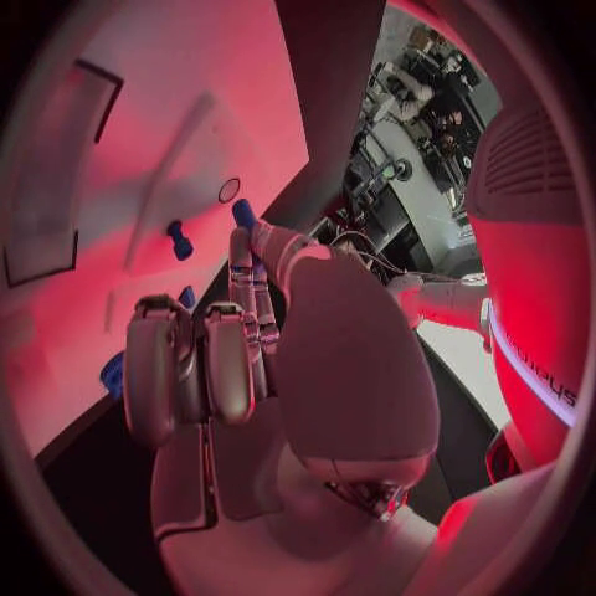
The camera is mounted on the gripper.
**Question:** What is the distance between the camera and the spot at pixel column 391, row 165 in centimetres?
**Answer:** 112.7 cm

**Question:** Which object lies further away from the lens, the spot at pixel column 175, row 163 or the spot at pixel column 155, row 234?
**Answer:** the spot at pixel column 155, row 234

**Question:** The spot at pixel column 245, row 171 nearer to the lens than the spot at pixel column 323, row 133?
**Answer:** yep

